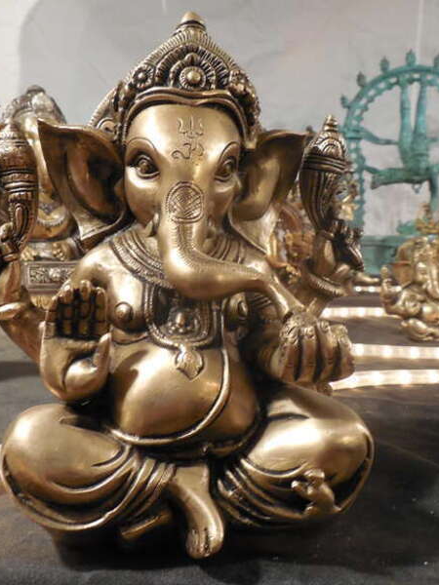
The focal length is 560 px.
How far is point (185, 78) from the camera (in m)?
0.212
